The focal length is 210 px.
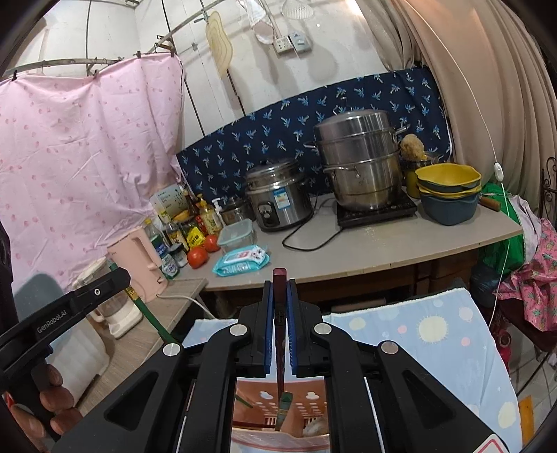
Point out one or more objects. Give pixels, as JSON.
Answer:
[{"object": "dark red chopstick", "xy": [279, 314]}]

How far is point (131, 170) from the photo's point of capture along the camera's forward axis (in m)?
0.852

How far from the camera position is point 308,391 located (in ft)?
0.657

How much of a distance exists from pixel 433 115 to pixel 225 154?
41.46 inches

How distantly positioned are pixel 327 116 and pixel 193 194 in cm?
85.6

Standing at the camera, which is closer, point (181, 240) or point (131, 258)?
point (131, 258)

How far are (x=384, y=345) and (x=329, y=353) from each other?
21 mm

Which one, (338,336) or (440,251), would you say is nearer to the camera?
(338,336)

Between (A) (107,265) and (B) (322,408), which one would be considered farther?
(A) (107,265)

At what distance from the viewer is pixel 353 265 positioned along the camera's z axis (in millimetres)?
536

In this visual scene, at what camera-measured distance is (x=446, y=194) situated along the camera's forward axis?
1.501 feet

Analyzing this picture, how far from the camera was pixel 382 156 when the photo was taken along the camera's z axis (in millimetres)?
586

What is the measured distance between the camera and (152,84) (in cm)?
82.3

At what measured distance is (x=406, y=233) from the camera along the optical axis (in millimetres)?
569

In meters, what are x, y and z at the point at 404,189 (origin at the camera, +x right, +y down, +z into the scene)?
(0.538, -0.195, 0.805)

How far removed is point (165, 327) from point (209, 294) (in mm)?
253

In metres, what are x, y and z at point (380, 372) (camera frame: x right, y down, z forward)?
(0.035, 0.047, 0.057)

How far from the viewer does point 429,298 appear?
36.8 cm
